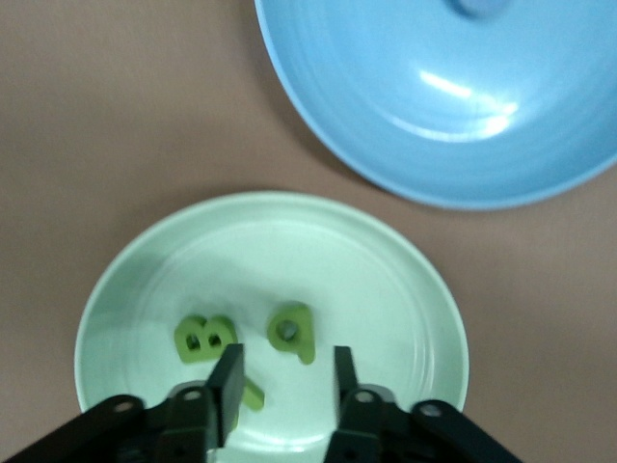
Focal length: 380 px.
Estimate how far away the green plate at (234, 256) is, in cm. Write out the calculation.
Physical size ≈ 18.3 cm
Opposite edges: (79, 327), (463, 327)
Apparent size = 463 - 79 = 384 px
Depth = focal length · physical size / apparent size = 380 · 18.3 / 384 = 18.1 cm
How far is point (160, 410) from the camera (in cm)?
11.5
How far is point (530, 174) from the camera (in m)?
0.18
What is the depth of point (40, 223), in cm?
18.9
